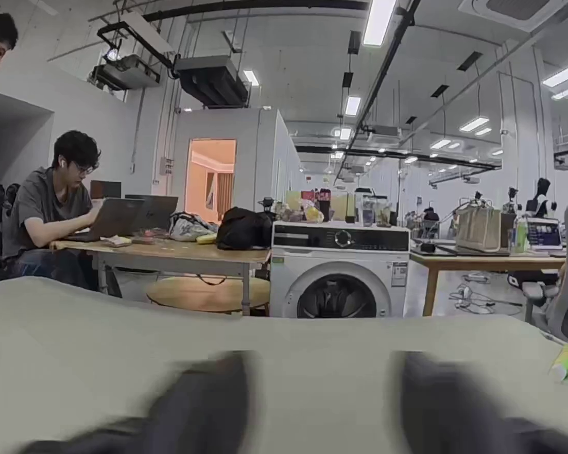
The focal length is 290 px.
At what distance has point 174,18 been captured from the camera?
5.029m

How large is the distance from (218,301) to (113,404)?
3.351 ft

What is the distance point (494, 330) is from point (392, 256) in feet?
1.738

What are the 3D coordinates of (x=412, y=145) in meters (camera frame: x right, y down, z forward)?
(3.785, -2.471, 7.951)

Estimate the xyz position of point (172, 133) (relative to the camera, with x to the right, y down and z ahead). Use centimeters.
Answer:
(-253.6, -207.0, 608.7)

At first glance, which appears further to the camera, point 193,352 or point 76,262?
point 76,262

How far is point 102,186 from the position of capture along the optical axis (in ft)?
15.122

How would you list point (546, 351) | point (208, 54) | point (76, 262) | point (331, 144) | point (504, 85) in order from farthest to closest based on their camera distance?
point (331, 144), point (208, 54), point (504, 85), point (76, 262), point (546, 351)

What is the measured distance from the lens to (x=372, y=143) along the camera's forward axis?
8.008 meters

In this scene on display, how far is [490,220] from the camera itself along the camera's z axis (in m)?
1.092

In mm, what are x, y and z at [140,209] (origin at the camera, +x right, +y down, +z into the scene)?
(-695, -82, 1315)

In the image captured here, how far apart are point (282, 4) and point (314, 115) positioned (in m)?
4.748

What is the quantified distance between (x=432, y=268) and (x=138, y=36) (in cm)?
509.5

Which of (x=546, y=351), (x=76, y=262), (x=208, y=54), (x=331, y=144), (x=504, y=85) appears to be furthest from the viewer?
(x=331, y=144)

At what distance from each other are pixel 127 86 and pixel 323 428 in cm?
677.7

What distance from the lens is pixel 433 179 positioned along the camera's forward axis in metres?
7.509

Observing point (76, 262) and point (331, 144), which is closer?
point (76, 262)

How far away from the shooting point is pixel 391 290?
3.841 feet

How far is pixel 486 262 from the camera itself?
106.1 cm

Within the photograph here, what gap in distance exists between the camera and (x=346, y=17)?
506.1 centimetres

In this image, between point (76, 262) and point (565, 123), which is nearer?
point (76, 262)

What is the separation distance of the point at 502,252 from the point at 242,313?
4.104ft

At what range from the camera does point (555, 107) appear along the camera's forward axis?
488.3 centimetres
